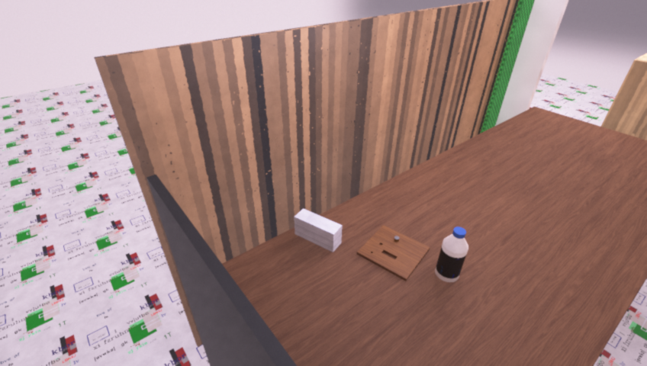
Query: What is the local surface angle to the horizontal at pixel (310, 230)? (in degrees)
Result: 90
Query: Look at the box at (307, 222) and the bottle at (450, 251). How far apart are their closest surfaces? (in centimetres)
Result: 27.8
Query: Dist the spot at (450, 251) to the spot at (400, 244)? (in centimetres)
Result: 18.5
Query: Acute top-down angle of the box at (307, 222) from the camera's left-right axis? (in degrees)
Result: 33
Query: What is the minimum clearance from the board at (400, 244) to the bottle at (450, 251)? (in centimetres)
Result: 4.4
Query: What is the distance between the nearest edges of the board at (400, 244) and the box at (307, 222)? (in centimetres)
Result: 6.1
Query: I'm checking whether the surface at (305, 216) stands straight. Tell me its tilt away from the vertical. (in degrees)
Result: 89
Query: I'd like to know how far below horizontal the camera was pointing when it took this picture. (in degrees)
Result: 35
